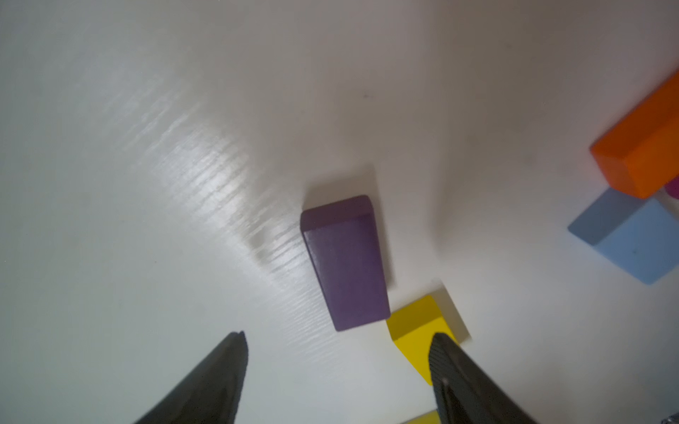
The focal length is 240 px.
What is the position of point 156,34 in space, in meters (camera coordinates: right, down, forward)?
(-0.054, -0.049, 0.069)

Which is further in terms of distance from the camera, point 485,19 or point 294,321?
point 294,321

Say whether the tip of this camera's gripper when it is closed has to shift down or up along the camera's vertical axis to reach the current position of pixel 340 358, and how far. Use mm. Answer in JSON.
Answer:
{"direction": "down", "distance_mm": 41}

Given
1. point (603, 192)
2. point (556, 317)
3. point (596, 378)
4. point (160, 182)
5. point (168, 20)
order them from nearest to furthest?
point (168, 20) → point (160, 182) → point (603, 192) → point (556, 317) → point (596, 378)

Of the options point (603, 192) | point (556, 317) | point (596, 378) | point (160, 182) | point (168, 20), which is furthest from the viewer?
point (596, 378)

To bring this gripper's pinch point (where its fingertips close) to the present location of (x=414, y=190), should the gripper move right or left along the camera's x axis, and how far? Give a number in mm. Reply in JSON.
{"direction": "right", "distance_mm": 33}

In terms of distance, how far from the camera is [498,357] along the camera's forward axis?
178mm

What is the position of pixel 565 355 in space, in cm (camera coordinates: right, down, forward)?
(18.2, 10.9, 19.0)

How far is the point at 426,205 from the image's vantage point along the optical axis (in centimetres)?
10.9

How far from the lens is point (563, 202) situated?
0.385 feet

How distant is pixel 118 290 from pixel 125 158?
6.5cm

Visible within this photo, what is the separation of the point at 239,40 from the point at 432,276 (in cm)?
13.0

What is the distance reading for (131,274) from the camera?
0.351 feet

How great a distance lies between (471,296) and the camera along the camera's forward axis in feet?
0.465

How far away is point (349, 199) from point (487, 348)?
0.517 feet

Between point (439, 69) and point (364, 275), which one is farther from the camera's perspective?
point (364, 275)

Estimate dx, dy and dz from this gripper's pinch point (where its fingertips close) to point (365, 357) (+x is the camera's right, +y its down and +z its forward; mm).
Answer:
(18, 41, 64)

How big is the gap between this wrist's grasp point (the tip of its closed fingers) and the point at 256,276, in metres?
0.050

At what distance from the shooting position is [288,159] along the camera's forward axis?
0.300ft

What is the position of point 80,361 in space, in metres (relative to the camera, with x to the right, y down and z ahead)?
(-0.142, 0.077, 0.130)

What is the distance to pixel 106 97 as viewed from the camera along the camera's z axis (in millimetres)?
75

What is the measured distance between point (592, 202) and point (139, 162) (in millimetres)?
201

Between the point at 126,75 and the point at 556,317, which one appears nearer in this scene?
the point at 126,75

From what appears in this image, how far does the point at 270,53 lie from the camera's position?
0.075 metres

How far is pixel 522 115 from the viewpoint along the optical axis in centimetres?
9.4

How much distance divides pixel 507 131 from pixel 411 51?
0.051 meters

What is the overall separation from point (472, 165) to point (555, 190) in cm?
4.9
